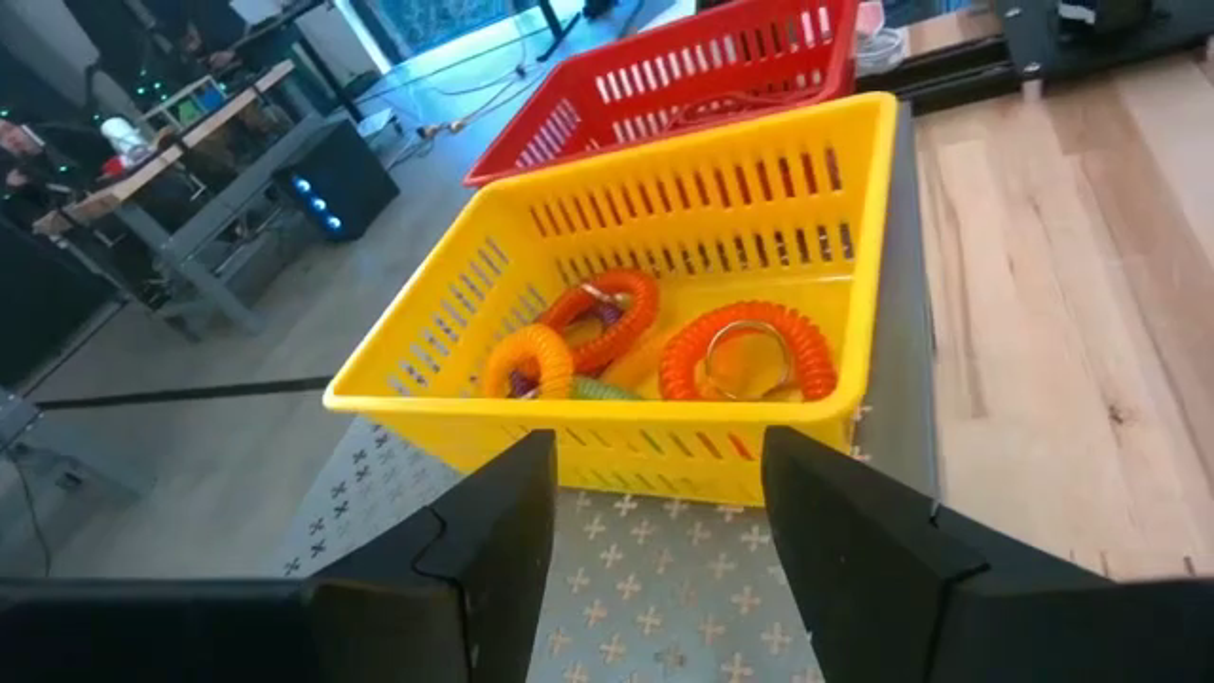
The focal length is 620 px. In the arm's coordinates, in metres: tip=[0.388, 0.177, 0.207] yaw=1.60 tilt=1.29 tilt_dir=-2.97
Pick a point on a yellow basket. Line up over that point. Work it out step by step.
Yellow basket: at (735, 207)
Going straight down, the gripper lands at: (764, 607)
Gap right in the picture ≈ 0.025 m (as if seen from straight overhead; perspective puts the point's pixel left of the landing spot)
Gap up in the picture ≈ 0.118 m
Picture right, in the arm's axes = (cos(yaw), sin(yaw)) = (cos(1.60), sin(1.60)) = (-0.029, 1.000)
Picture up, in the arm's axes = (-sin(yaw), cos(yaw)) = (-1.000, -0.029)
Move = gap right * picture right + gap up * picture up = 0.025 * (-0.029, 1.000) + 0.118 * (-1.000, -0.029) = (-0.119, 0.022) m
Target = tip + move = (0.388, 0.177) + (-0.119, 0.022) = (0.269, 0.199) m
Length of the move = sqrt((-0.119)^2 + 0.022^2) = 0.121 m
Already lined up (within 0.02 m)? 0.121 >= 0.02, so no
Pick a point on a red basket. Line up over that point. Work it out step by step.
Red basket: at (752, 57)
Going straight down, the gripper lands at: (764, 607)
Gap right in the picture ≈ 0.056 m
Gap up in the picture ≈ 0.224 m
Picture right, in the arm's axes = (cos(yaw), sin(yaw)) = (cos(1.60), sin(1.60)) = (-0.029, 1.000)
Picture up, in the arm's axes = (-sin(yaw), cos(yaw)) = (-1.000, -0.029)
Move = gap right * picture right + gap up * picture up = 0.056 * (-0.029, 1.000) + 0.224 * (-1.000, -0.029) = (-0.226, 0.050) m
Target = tip + move = (0.388, 0.177) + (-0.226, 0.050) = (0.162, 0.227) m
Length of the move = sqrt((-0.226)^2 + 0.050^2) = 0.231 m
Already lined up (within 0.02 m)? 0.231 >= 0.02, so no
